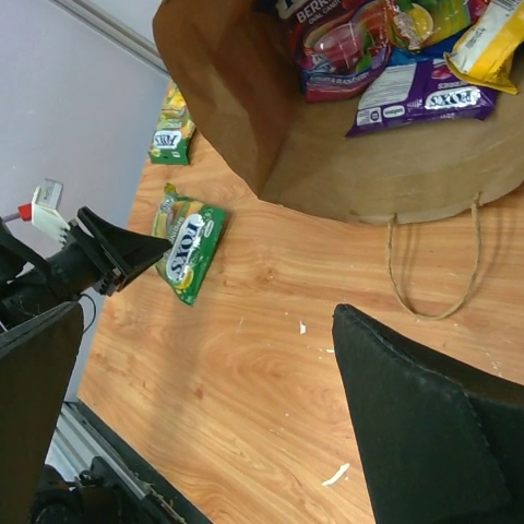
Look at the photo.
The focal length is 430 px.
**If this photo were printed across a two-page spread, which page would the purple packet at [419, 92] be on, right or left?**
right

**Would the purple packet at [419, 92] be left of centre in a horizontally flipped copy of this image?**
yes

